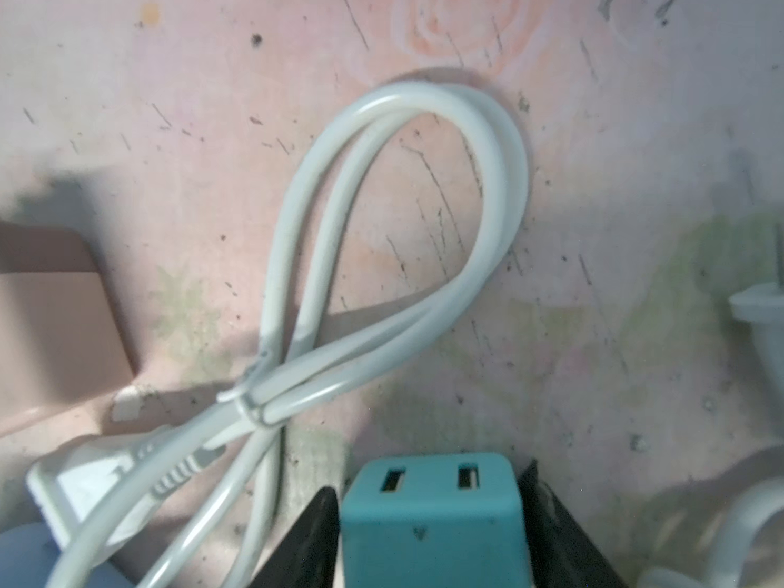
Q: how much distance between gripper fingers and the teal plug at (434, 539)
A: 24 mm
